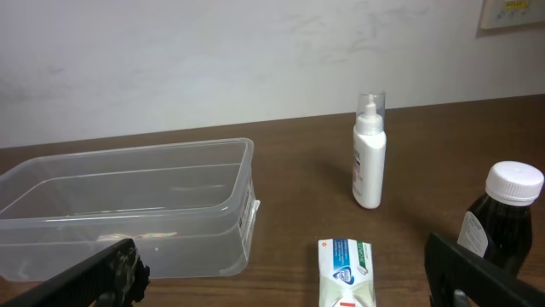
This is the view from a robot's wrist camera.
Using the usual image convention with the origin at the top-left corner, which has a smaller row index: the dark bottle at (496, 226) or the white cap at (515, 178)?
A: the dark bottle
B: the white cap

B

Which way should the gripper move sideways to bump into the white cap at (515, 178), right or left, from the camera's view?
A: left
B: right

B

